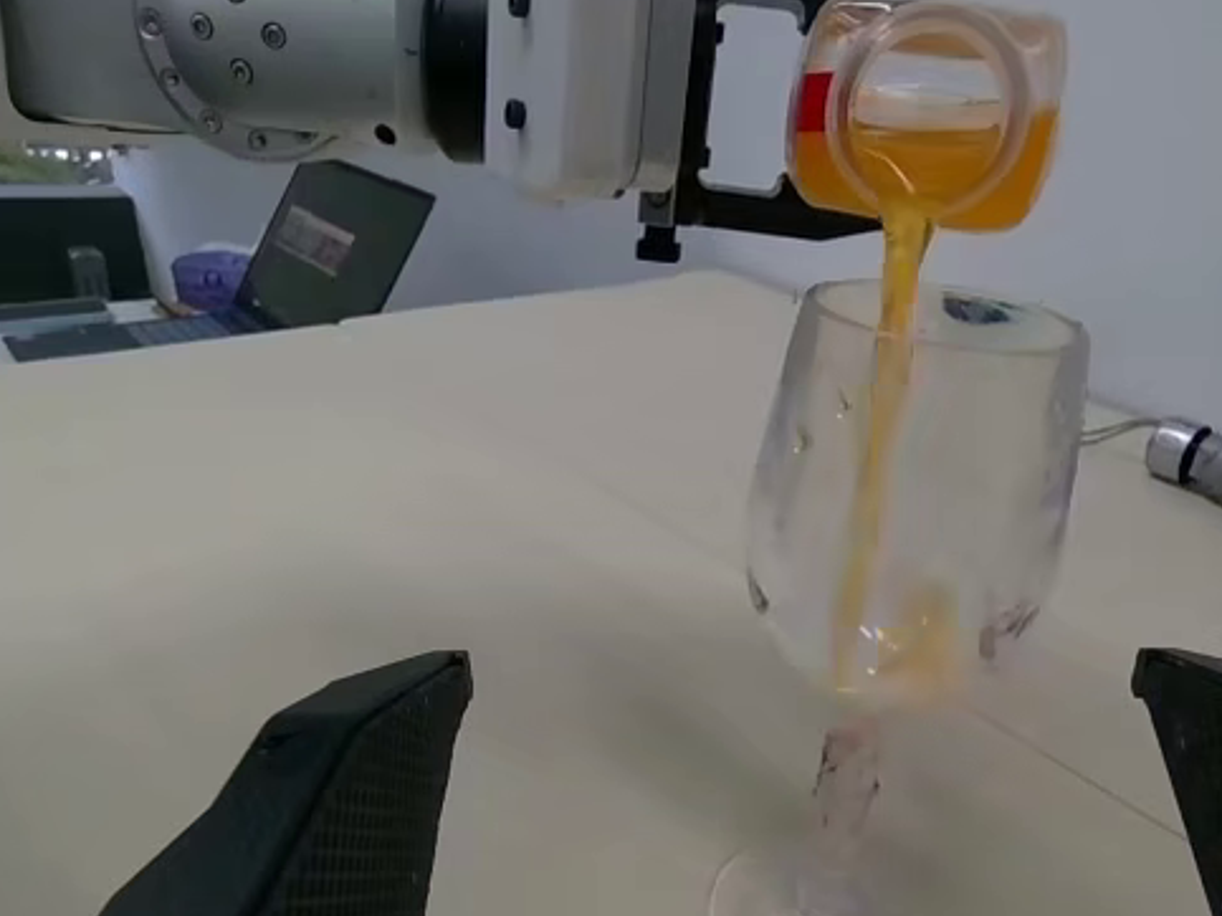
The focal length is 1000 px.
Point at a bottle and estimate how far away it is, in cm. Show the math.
Pixel: (927, 94)
Endpoints: (794, 90), (1057, 130)
Span in the image = sqrt((1057 - 794)^2 + (130 - 90)^2) = 266 px
Actual span ≈ 5.2 cm
Depth = focal length * actual span / span in the image = 1000 * 5.2 / 266 = 19.5 cm
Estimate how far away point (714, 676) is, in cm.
37.7
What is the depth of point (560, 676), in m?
0.370
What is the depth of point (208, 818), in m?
0.067
